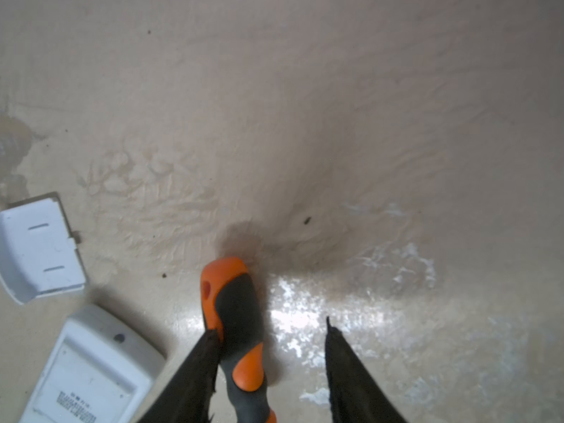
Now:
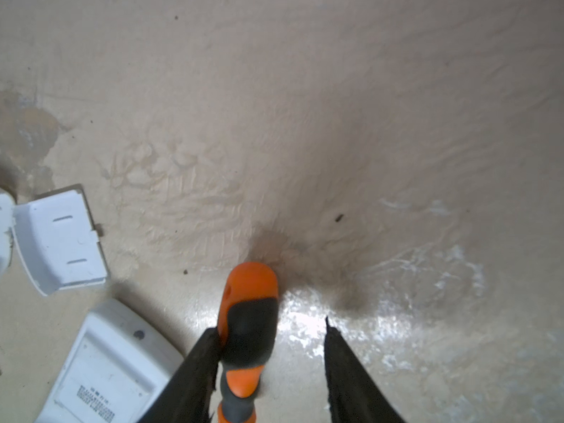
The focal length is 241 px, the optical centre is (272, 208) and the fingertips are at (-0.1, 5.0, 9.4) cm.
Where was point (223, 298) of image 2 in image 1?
[200, 299]
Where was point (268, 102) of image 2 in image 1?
[239, 114]
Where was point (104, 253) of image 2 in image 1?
[82, 259]
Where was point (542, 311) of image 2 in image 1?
[484, 298]
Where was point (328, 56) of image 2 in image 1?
[293, 72]
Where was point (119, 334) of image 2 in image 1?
[99, 338]
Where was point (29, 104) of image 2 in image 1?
[0, 112]
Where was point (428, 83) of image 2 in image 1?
[382, 98]
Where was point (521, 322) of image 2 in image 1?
[466, 309]
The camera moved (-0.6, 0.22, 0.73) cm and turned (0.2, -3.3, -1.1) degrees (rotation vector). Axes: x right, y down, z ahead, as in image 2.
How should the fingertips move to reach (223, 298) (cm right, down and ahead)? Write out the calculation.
Match in image 1: (200, 299)
Lens distortion: small
Corrected for the turn = (200, 299) rotated by (-0.2, 3.3, 1.1) degrees = (213, 297)
Shift in x = 213 − 223 = -10 px
Pixels from centre = 213 − 272 = -59 px
Depth = (focal length × move right − pixels from centre × move ahead) / shift = (241 × (-0.6) − (-59) × 0.73) / (-10) = (-144.6 − (-43.07)) / (-10) = -101.53 / (-10) = 10.2 cm
Right of the camera ≈ -2.1 cm
Down from the camera ≈ 3.6 cm
From the fingertips = (right, down, depth) − fingertips = (-2.1, 3.6, 10.2) − (-0.1, 5.0, 9.4) = (-2.0, -1.4, 0.8) cm
Between the fingers? maybe
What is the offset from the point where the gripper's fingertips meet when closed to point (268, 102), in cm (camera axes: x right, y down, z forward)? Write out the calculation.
Match in image 1: (239, 114)
Lens distortion: small
Corrected for the turn = (239, 114) rotated by (-0.2, 3.3, 1.1) degrees = (255, 115)
Shift in x = 255 − 268 = -13 px
Pixels from centre = 255 − 272 = -17 px
Depth = (focal length × move right − pixels from centre × move ahead) / shift = (241 × (-0.6) − (-17) × 0.73) / (-13) = (-144.6 − (-12.41)) / (-13) = -132.19 / (-13) = 10.2 cm
Right of the camera ≈ -0.1 cm
Down from the camera ≈ -4.2 cm
From the fingertips = (right, down, depth) − fingertips = (-0.1, -4.2, 10.2) − (-0.1, 5.0, 9.4) = (0.0, -9.2, 0.8) cm
Between the fingers? no
